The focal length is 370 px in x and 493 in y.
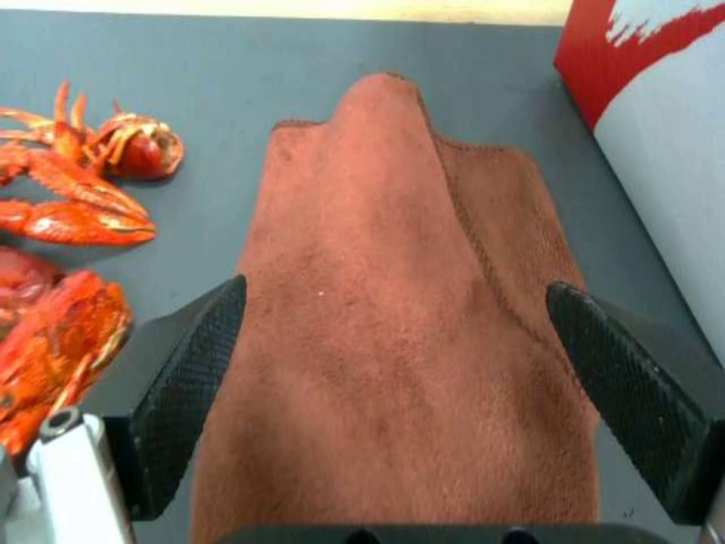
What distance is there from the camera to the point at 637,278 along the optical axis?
185 millimetres

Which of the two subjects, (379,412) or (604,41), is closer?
(379,412)

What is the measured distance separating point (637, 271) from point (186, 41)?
35.5 centimetres

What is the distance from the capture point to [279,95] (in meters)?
0.272

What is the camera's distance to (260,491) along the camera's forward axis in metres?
0.128

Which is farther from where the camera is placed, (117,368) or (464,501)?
(464,501)

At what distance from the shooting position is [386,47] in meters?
0.311

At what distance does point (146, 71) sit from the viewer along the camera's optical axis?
11.47 inches

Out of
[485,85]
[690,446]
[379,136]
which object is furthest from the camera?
[485,85]

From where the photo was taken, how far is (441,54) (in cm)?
30.4

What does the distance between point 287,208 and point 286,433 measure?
0.091 m

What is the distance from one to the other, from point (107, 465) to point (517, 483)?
120 mm

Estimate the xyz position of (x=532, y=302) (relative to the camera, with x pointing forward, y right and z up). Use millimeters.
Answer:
(167, 77, -10)

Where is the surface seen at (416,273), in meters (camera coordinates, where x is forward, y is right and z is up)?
(0.163, 0.024, 0.000)

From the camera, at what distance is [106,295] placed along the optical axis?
0.155m

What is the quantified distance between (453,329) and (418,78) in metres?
0.185

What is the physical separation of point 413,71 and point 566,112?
4.49 inches

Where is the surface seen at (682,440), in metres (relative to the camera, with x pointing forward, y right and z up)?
(0.074, 0.065, -0.025)

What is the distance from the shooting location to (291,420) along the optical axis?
0.137m

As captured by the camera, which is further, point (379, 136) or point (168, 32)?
point (168, 32)

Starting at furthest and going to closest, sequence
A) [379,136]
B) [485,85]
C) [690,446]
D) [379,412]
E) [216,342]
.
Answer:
[485,85], [379,136], [379,412], [216,342], [690,446]

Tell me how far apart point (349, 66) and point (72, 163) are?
0.633ft

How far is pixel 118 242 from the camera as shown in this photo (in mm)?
188
